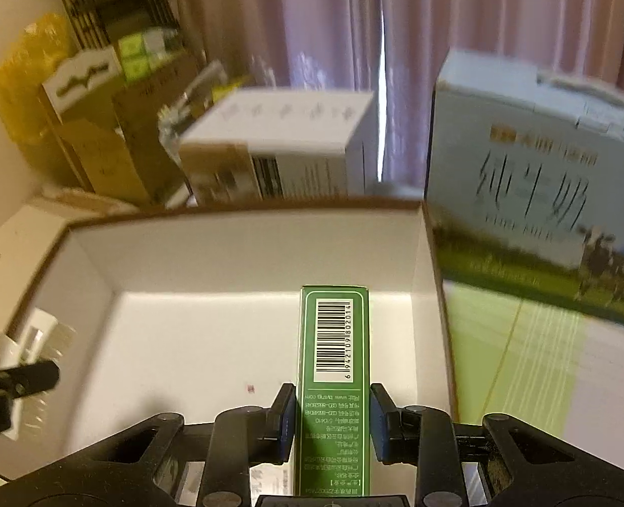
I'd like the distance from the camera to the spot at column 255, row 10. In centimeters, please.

Close to 124cm.

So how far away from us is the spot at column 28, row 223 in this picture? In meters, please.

1.13m.

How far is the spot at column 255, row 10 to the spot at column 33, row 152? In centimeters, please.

Approximately 103cm.

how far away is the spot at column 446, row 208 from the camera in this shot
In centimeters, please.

The spot at column 446, row 208 sits about 30cm away.

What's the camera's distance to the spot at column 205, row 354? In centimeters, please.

34cm from the camera.

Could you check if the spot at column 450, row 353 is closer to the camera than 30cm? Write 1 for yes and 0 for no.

1

